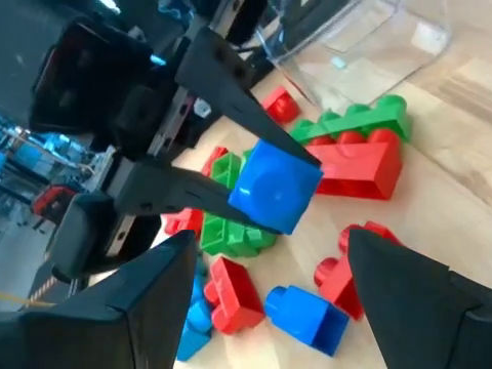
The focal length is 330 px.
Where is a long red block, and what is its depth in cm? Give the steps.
Pixel: (230, 291)
Endpoints: (219, 259), (242, 328)
Size in pixels = √((242 - 219)² + (328 - 259)²) = 73 px
Real size ≈ 6.9 cm
Depth = focal length × real size / size in pixels = 330 × 6.9 / 73 = 31.2 cm
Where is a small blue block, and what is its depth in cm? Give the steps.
Pixel: (278, 180)
Endpoints: (242, 172), (307, 205)
Size in pixels = √((307 - 242)² + (205 - 172)²) = 73 px
Real size ≈ 2.9 cm
Depth = focal length × real size / size in pixels = 330 × 2.9 / 73 = 13.1 cm
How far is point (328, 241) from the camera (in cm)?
29.1
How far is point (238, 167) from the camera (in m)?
0.401
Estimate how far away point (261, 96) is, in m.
0.527
